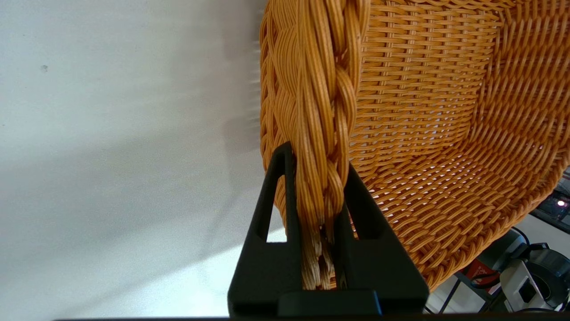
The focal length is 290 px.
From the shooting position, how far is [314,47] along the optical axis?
78 mm

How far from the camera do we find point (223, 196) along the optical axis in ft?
0.648

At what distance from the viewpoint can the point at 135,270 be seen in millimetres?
183

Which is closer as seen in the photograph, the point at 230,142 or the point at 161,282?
the point at 230,142

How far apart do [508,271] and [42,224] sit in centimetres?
67.5

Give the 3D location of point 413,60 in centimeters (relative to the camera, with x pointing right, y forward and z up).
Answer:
(8.8, 20.2, 7.3)

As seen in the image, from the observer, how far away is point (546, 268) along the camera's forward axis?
19.00 inches

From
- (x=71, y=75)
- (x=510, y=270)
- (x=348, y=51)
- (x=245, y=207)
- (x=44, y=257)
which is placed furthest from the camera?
(x=510, y=270)

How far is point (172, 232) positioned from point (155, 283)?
4.3 cm

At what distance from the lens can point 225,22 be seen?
0.145 m

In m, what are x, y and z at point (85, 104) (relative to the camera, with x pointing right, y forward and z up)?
(-0.091, 0.126, 0.027)

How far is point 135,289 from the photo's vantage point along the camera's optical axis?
0.623 feet

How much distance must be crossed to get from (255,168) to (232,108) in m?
0.050

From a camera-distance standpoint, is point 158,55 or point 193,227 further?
point 193,227

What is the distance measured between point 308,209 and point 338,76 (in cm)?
4.1

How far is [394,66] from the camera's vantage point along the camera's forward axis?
19.6 cm

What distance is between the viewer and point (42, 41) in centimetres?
11.0

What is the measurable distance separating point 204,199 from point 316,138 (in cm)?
12.7

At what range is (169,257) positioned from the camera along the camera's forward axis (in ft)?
0.638

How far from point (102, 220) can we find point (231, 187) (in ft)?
0.253

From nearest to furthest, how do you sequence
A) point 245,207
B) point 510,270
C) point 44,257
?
1. point 44,257
2. point 245,207
3. point 510,270

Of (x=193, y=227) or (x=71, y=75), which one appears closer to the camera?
(x=71, y=75)

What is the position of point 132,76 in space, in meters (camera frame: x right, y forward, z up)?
(-0.073, 0.132, 0.041)
